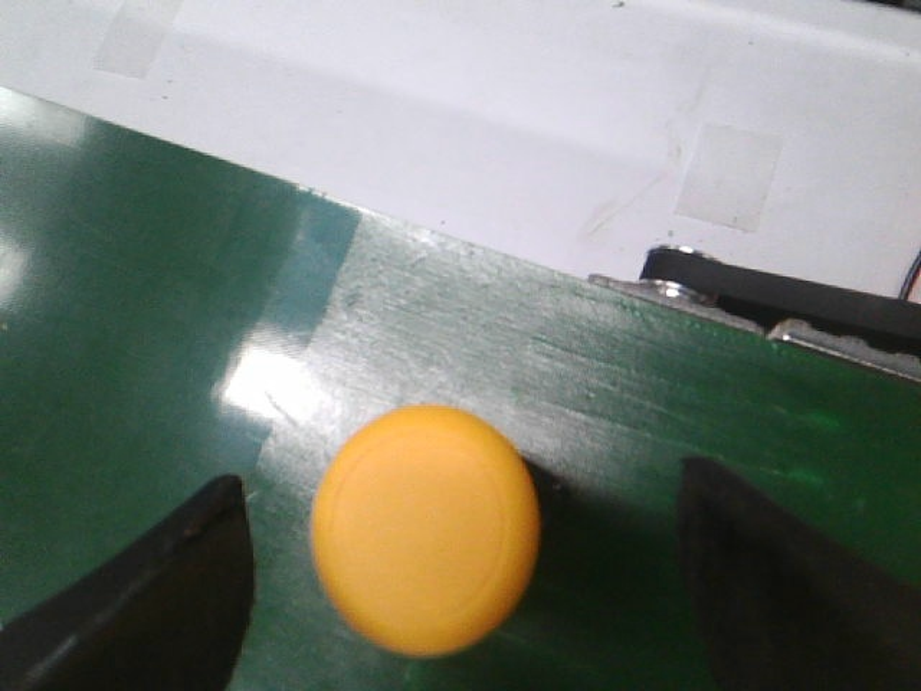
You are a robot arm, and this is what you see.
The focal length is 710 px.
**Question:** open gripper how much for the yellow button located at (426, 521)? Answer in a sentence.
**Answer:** Width-wise, the yellow button located at (426, 521) comes in at 4.0 cm.

